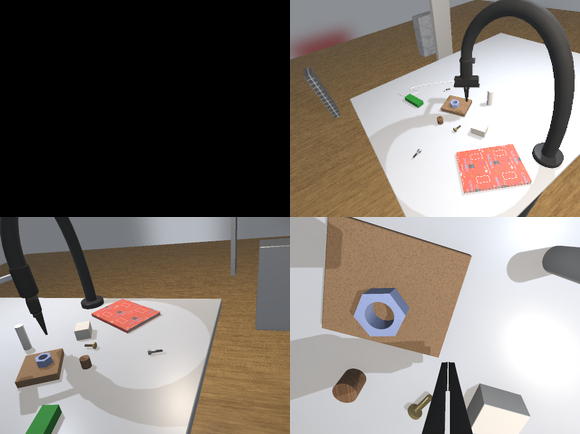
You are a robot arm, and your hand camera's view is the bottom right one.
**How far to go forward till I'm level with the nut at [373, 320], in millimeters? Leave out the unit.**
40

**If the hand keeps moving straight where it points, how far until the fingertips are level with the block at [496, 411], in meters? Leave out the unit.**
0.041

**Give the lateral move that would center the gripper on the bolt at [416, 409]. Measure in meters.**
left by 0.038

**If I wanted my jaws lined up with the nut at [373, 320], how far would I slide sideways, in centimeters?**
left by 6.8

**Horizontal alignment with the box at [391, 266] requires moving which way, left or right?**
left

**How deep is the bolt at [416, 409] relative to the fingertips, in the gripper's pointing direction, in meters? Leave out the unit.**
0.063

